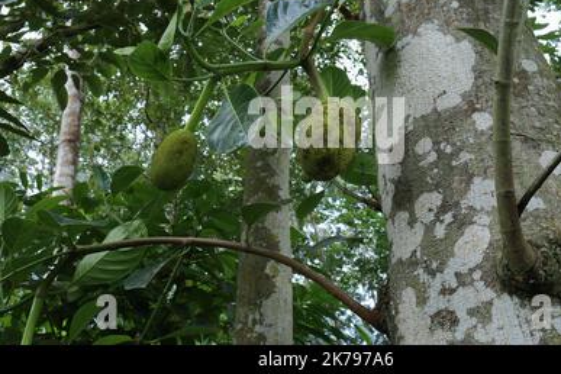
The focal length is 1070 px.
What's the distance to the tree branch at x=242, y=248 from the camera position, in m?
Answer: 1.53 m.
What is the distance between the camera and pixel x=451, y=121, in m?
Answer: 1.42 m.
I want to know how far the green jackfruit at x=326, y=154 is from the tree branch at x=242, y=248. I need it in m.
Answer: 0.22 m.
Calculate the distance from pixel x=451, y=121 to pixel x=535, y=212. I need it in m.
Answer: 0.20 m.
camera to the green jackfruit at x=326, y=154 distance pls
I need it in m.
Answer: 1.41 m.
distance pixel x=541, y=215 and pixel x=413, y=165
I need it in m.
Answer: 0.20 m.
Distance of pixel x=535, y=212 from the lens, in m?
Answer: 1.29 m.
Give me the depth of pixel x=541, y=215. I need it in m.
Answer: 1.29 m.
